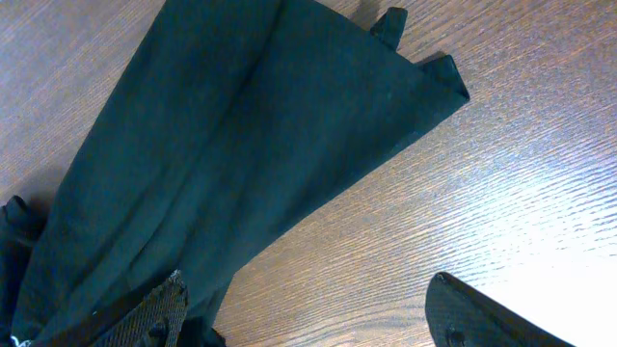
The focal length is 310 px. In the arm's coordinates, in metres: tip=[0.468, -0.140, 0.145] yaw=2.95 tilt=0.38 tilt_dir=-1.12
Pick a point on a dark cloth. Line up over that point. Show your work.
Dark cloth: at (266, 102)
Where the gripper would land: (352, 193)
Gap right in the picture ~ -0.065 m
Gap up in the picture ~ 0.068 m
Picture right, in the arm's axes = (cos(yaw), sin(yaw)) = (cos(2.95), sin(2.95)) = (-0.982, 0.190)
Picture up, in the arm's axes = (-sin(yaw), cos(yaw)) = (-0.190, -0.982)
Move = gap right * picture right + gap up * picture up = -0.065 * (-0.982, 0.190) + 0.068 * (-0.190, -0.982) = (0.051, -0.079) m
Goal = tip + move = (0.468, -0.140) + (0.051, -0.079) = (0.519, -0.219) m
Distance to move = sqrt(0.051**2 + (-0.079)**2) = 0.094 m
Lined up before the move (within 0.02 m)? 0.094 >= 0.02, so no
